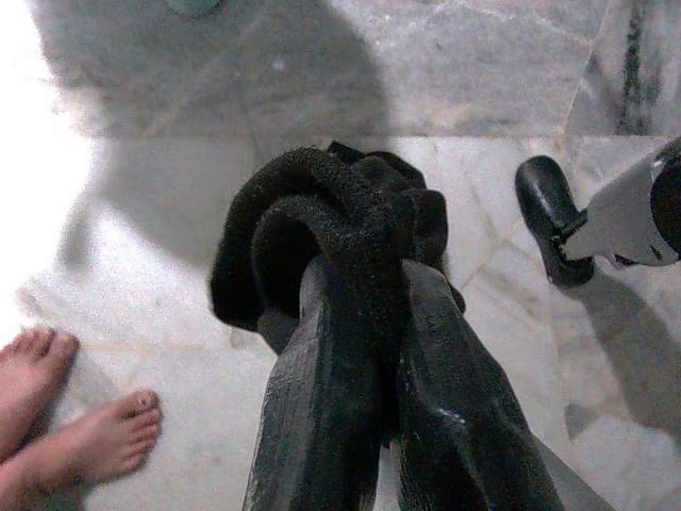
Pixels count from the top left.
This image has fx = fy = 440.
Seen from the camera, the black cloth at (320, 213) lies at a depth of 8.1 cm.
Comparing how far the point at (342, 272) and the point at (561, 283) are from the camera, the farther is the point at (561, 283).
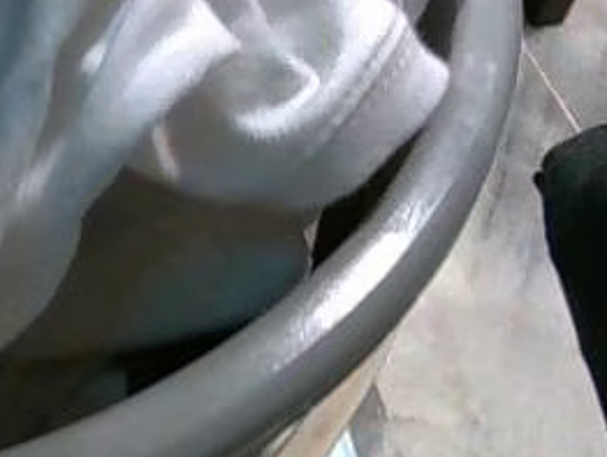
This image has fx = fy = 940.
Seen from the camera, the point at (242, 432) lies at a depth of 13.4 cm.
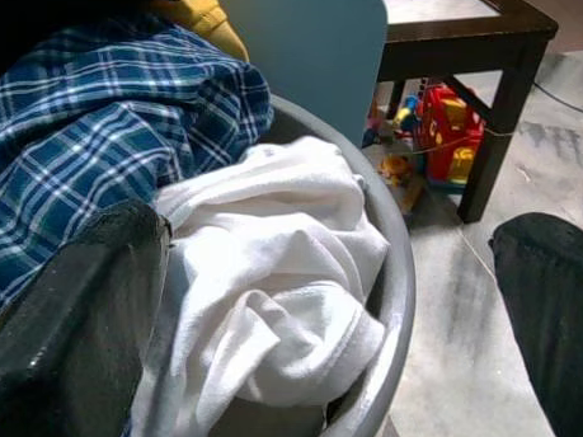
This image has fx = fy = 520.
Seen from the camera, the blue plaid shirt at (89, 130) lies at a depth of 17.7 cm.
